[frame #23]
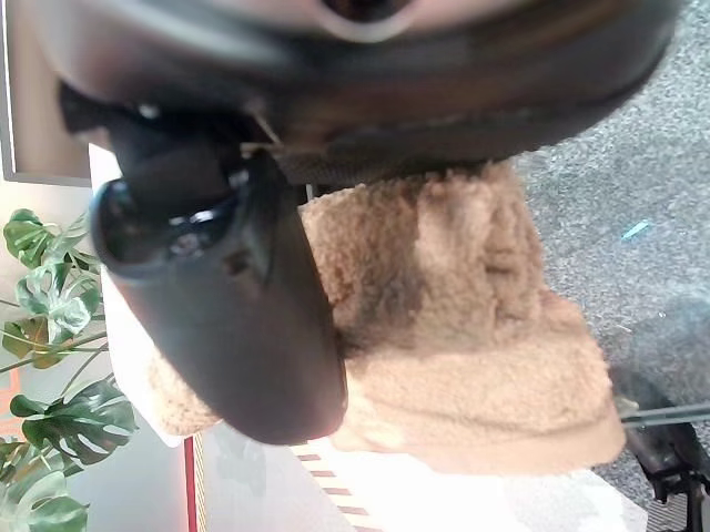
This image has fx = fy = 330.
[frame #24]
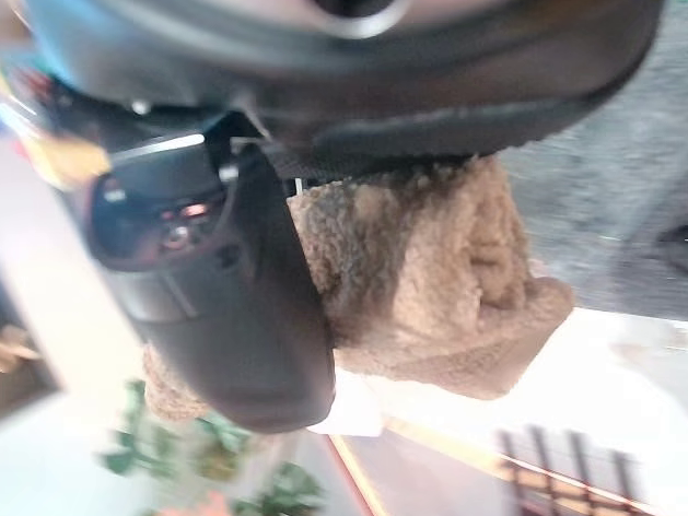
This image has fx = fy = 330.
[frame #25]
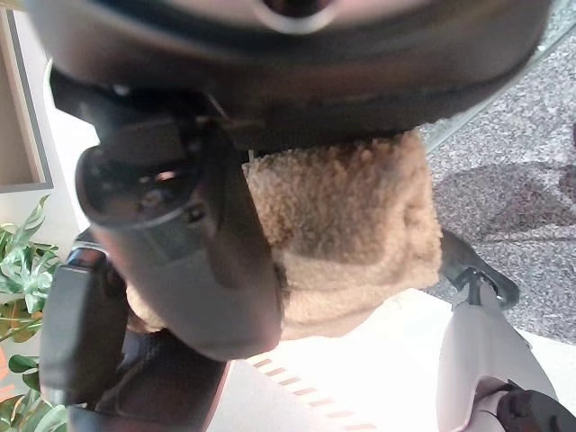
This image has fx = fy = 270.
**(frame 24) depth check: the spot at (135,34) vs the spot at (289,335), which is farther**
the spot at (289,335)

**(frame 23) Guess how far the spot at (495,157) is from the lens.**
about 0.066 m

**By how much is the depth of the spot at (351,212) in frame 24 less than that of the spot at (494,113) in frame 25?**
0.344 m

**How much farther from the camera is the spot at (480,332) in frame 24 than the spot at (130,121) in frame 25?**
0.036 m

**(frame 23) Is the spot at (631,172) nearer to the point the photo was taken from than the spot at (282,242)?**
no

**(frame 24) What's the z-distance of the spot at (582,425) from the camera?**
about 0.657 m

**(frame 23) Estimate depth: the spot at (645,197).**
about 0.361 m

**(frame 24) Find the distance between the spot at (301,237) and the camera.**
about 0.095 m

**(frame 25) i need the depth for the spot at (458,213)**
about 0.494 m

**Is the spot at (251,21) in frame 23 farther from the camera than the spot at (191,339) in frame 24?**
no

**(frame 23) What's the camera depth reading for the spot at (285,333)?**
about 0.068 m

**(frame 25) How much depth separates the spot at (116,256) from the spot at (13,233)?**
about 1.013 m

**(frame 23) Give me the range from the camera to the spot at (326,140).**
about 0.060 m

